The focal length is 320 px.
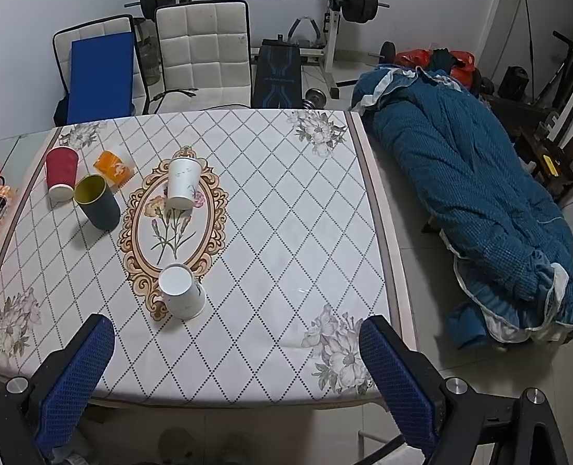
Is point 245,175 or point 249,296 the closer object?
point 249,296

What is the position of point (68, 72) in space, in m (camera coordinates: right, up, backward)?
(-0.969, 0.749, -1.083)

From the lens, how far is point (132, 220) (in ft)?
1.925

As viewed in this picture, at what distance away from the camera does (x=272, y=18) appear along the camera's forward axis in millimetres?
1960

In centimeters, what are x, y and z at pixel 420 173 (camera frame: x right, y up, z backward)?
(60.2, 25.3, -132.0)

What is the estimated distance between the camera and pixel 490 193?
116.1 centimetres

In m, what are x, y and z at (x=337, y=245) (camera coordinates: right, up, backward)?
(0.097, -0.025, -0.600)

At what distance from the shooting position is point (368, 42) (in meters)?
2.228

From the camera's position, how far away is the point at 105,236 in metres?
0.560

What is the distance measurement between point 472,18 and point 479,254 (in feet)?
7.513

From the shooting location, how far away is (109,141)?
70.1cm

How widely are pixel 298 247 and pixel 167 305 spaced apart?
25.5 centimetres

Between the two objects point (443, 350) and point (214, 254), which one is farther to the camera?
point (443, 350)

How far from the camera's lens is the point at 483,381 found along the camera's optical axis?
3.739 ft

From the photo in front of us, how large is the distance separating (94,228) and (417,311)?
1.265 meters

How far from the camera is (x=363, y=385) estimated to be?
18.37 inches

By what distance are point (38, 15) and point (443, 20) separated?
9.078ft

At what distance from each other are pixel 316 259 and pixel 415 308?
939 millimetres

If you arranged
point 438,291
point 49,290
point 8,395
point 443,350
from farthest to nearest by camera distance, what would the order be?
1. point 438,291
2. point 443,350
3. point 49,290
4. point 8,395

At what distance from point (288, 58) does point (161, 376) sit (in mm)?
2052

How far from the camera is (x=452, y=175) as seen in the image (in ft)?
4.010

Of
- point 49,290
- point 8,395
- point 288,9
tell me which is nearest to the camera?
point 8,395

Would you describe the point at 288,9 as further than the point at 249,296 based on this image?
Yes
